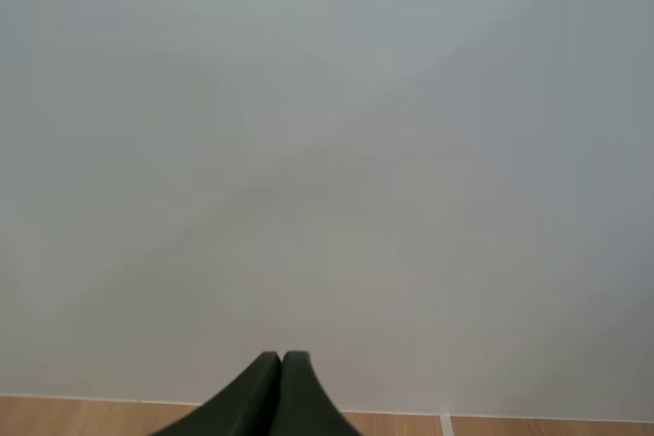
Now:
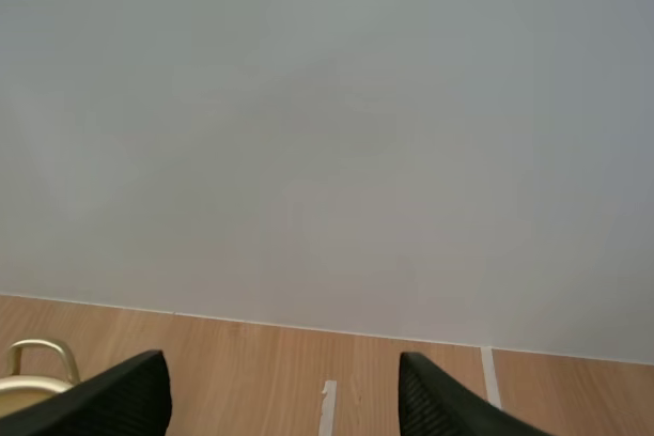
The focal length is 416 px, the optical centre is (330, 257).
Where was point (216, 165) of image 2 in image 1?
[180, 261]
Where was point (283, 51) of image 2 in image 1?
[238, 169]
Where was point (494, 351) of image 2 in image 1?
[452, 418]
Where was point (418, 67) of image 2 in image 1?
[352, 179]
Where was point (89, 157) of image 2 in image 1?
[60, 258]
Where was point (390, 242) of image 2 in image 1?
[344, 322]
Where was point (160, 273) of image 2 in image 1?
[126, 362]
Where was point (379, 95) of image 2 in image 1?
[322, 201]
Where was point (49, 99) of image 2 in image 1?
[26, 211]
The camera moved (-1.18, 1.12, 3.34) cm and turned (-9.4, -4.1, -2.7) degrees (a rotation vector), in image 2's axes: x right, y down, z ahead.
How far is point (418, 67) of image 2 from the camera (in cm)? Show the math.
Same point in image 1: (352, 179)
Lens distortion: small
With the camera's turn undone = (352, 179) rotated by (9.4, 4.1, 2.7) degrees = (389, 107)
Shift in y = 107 - 67 = 40 px
Pixels from centre = 107 - 257 = -150 px
Depth = (focal length * move down - pixels from centre * move ahead) / shift = (416 * 1.12 - (-150) * 3.34) / 40 = (465.92 - (-501)) / 40 = 966.92 / 40 = 24.2 cm
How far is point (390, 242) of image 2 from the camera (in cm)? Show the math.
Same point in image 1: (344, 322)
Lens distortion: small
With the camera's turn undone = (344, 322) rotated by (9.4, 4.1, 2.7) degrees = (372, 255)
Shift in x = 372 - 390 = -18 px
Pixels from centre = 372 - 330 = 42 px
Depth = (focal length * move right - pixels from centre * move ahead) / shift = (416 * (-1.18) - 42 * 3.34) / (-18) = (-490.88 - 140.28) / (-18) = -631.16 / (-18) = 35.1 cm
